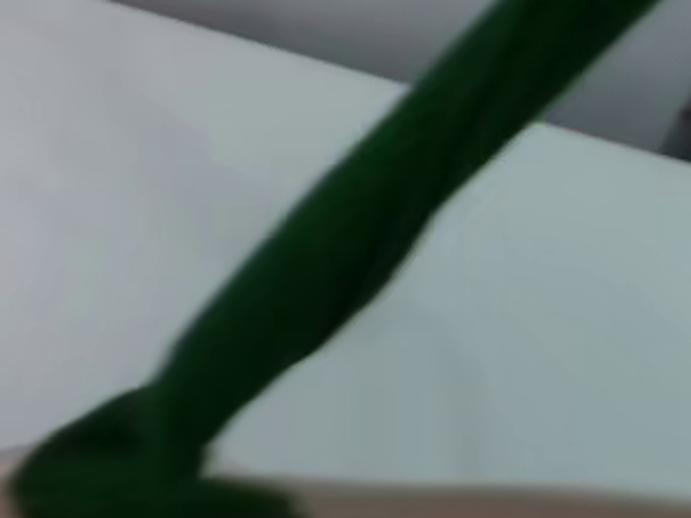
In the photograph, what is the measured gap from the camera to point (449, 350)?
21.27 inches

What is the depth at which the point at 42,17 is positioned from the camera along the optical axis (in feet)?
2.038

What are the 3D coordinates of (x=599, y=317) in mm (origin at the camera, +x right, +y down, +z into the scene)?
(108, 25, 590)

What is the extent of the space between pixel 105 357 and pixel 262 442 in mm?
60

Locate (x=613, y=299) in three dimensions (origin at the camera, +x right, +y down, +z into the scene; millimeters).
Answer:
(117, 17, 603)

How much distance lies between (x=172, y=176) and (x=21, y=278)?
91mm

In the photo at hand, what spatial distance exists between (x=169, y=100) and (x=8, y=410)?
0.198 meters

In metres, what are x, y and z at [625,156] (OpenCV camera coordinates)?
(0.141, -0.052, 0.700)

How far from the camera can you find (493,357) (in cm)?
54.7

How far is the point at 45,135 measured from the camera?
1.837 ft

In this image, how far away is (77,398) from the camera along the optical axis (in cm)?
45.9

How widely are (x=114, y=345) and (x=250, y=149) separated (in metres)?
0.142

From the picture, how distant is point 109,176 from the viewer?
1.813 ft

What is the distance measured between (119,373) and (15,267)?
57mm

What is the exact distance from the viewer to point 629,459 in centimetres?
52.4

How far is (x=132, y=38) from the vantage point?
63.2cm

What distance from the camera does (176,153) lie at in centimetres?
57.8

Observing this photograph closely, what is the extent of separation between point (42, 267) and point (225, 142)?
0.120 meters
